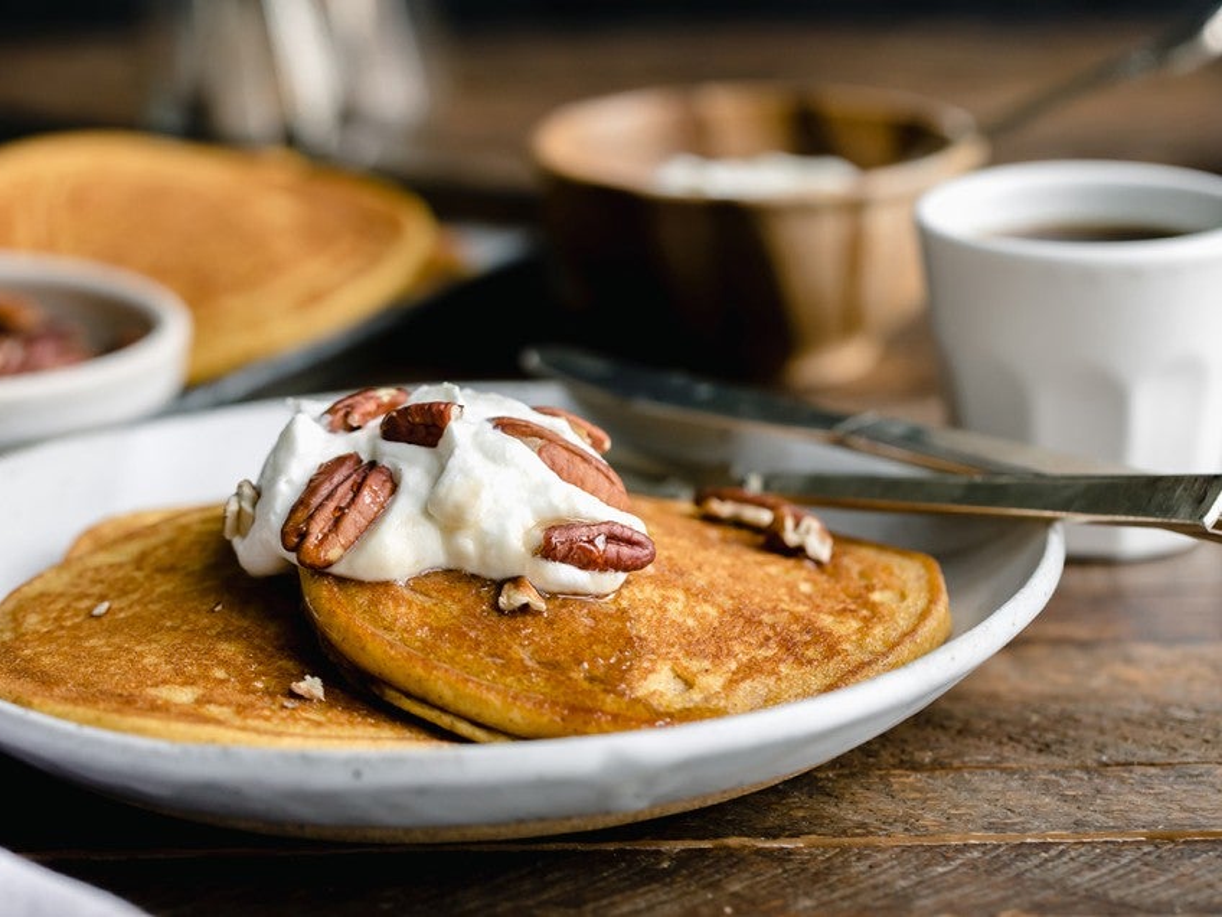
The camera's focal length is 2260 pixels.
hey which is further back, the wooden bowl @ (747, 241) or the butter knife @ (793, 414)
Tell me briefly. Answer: The farther one is the wooden bowl.
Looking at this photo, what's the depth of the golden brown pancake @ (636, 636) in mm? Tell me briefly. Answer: The camera is 345 millimeters from the golden brown pancake @ (636, 636).
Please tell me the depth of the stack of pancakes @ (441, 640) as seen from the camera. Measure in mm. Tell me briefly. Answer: That's 338 millimeters.
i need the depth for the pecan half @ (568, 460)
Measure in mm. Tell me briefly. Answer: 356 millimeters or so.
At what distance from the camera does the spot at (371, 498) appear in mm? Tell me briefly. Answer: Around 350 millimeters.
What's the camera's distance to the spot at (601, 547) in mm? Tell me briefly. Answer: I'd say 348 millimeters.
